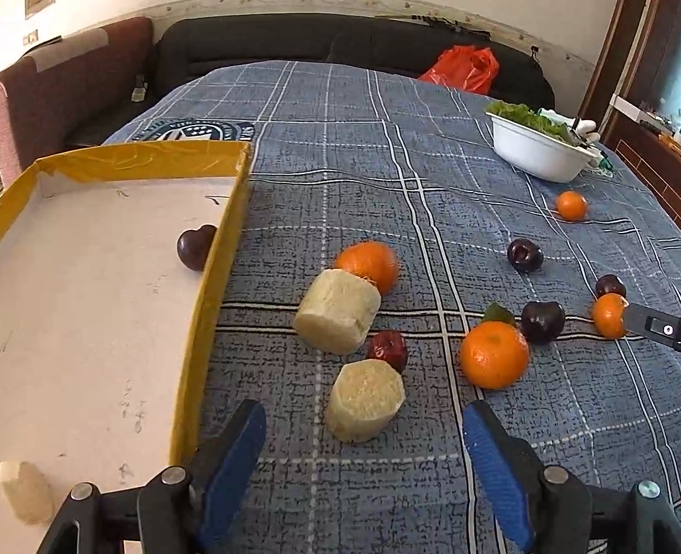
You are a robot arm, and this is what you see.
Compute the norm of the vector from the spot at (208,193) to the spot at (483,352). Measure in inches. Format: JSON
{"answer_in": 9.2}
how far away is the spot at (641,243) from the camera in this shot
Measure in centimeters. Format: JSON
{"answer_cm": 29.8}
